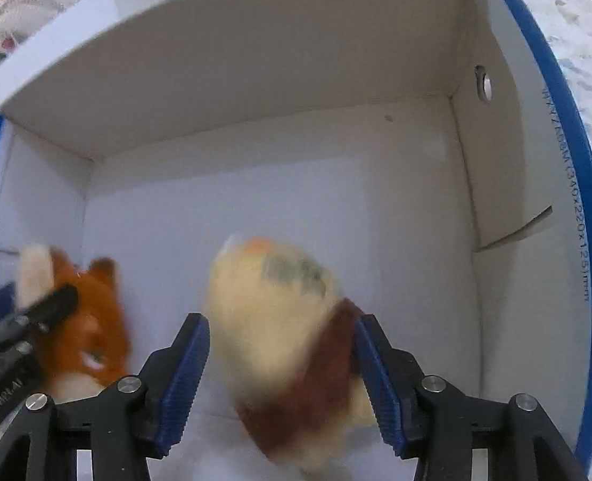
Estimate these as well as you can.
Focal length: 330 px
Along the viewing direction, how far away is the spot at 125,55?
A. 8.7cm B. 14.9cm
B
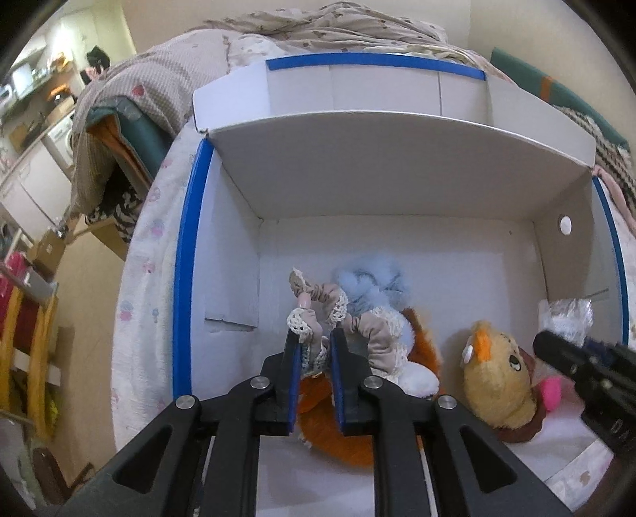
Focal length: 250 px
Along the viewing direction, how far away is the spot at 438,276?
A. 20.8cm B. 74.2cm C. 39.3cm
A
